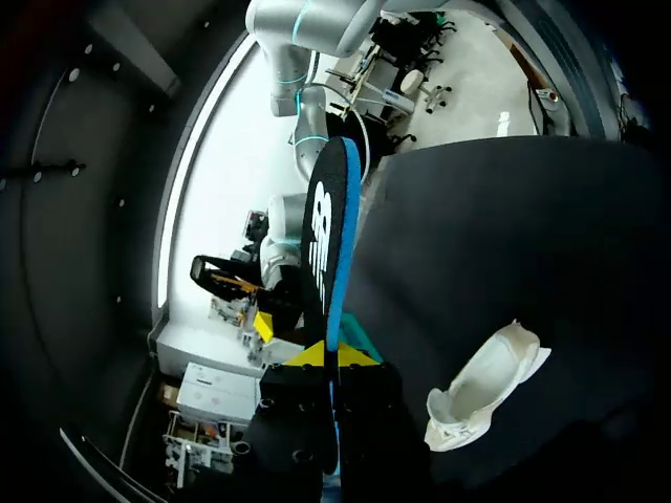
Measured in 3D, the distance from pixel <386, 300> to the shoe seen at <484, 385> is 432mm.
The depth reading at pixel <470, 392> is 242mm.
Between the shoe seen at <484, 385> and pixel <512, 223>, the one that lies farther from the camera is pixel <512, 223>.
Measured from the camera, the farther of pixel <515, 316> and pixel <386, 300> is pixel <386, 300>.
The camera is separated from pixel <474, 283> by 379mm.
